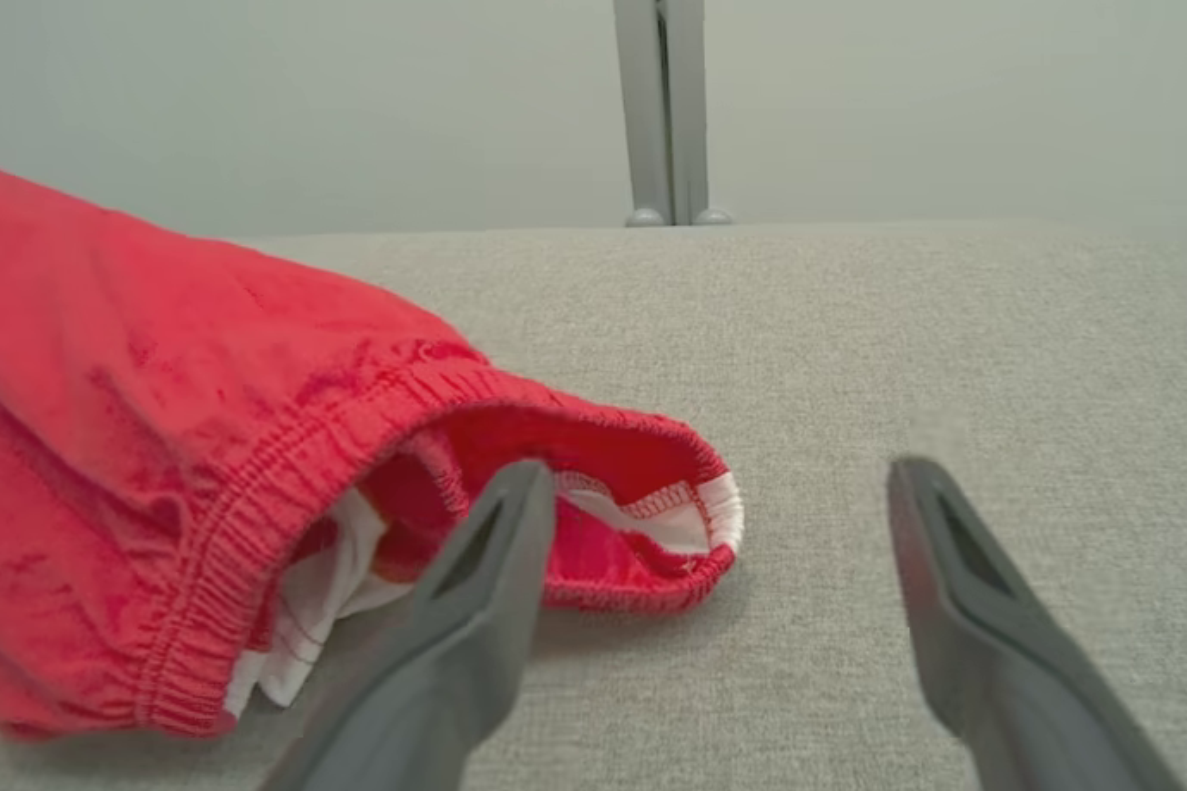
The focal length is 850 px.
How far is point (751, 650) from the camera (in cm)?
22.2
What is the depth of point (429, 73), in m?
0.754
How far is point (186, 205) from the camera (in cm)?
83.4
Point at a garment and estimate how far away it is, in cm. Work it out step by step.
Position in the image: (104, 404)
Endpoints: (211, 735), (352, 277)
Size in the image = √((352 − 211)² + (735 − 277)²) = 479 px
True size ≈ 11.2 cm
Distance = focal length × true size / size in the image = 850 × 11.2 / 479 = 19.9 cm
